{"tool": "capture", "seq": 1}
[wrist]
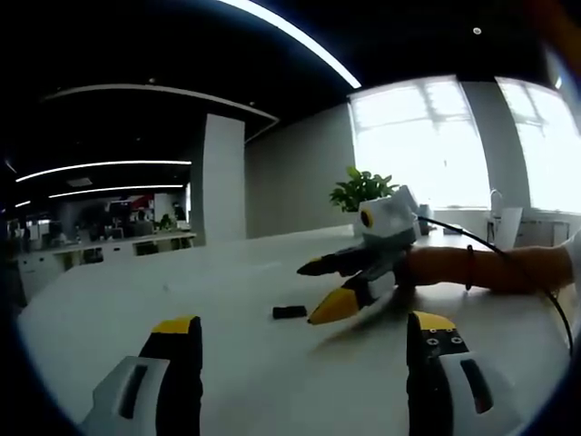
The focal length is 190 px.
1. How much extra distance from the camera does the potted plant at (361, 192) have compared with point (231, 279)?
1.7 feet
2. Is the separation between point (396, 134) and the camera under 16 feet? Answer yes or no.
yes
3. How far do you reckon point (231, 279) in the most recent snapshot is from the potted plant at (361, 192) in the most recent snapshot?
2.4 feet
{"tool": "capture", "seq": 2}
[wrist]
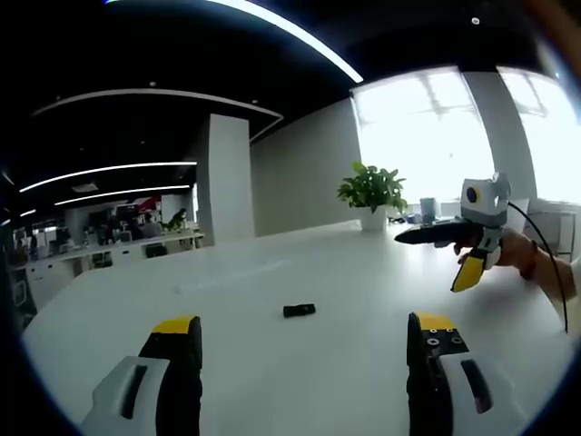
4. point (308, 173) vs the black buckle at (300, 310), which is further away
point (308, 173)
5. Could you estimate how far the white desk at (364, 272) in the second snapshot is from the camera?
1.2 feet
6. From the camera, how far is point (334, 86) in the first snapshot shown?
7.6 feet
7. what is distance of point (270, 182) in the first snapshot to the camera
11.2 feet
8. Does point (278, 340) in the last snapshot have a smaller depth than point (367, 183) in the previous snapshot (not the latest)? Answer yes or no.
yes
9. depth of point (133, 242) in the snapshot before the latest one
5.4 feet
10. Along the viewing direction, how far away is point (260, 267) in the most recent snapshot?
1.6 feet
